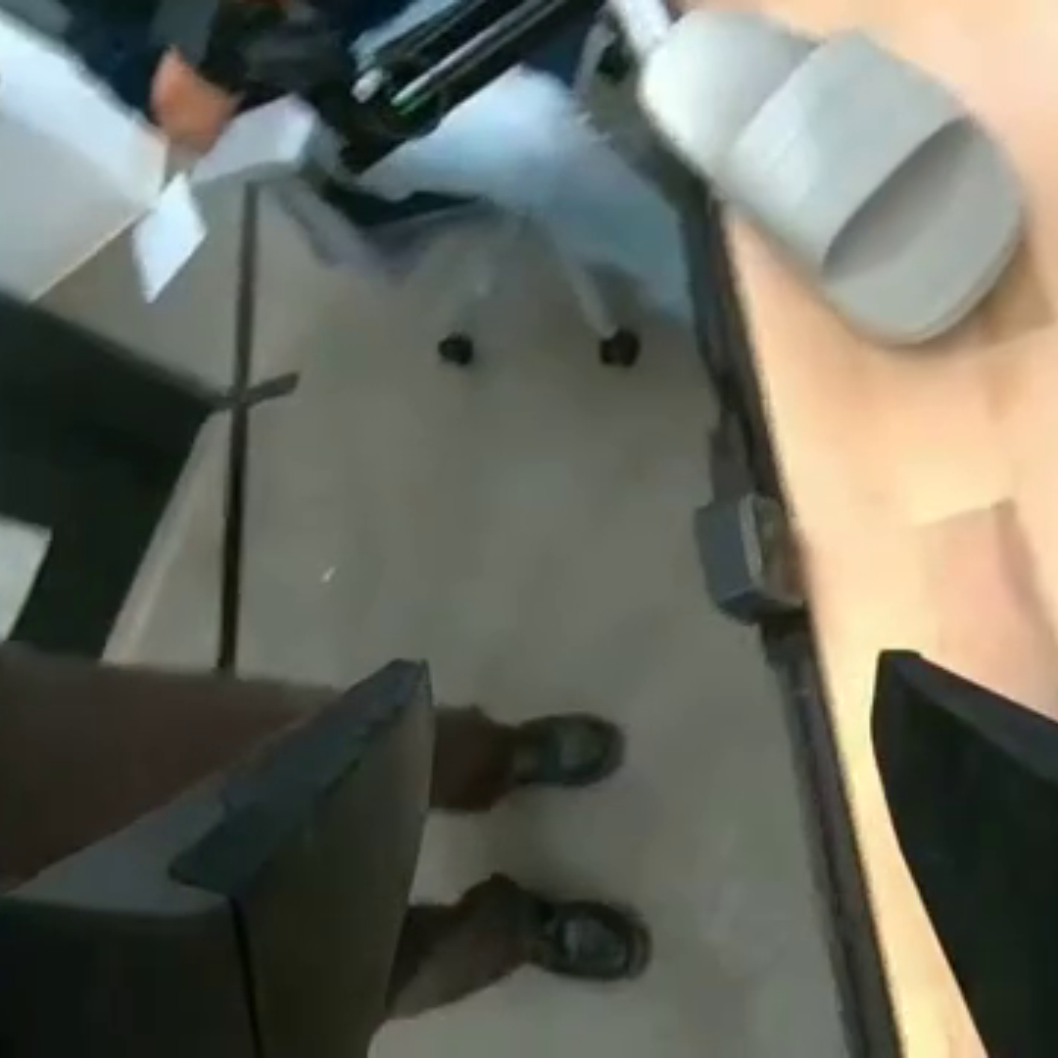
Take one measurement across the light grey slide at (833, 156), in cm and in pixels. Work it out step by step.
True size ≈ 9.4 cm
Edges: (763, 230), (916, 71)
Size in the image = √((916 - 763)² + (230 - 71)²) = 221 px
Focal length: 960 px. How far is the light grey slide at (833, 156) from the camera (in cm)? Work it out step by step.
Distance = focal length · true size / size in the image = 960 · 9.4 / 221 = 40.8 cm
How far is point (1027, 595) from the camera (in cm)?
37.7
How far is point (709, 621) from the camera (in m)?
1.396
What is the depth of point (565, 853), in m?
1.419
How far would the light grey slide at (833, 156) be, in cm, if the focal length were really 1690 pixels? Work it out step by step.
Distance = focal length · true size / size in the image = 1690 · 9.4 / 221 = 71.9 cm
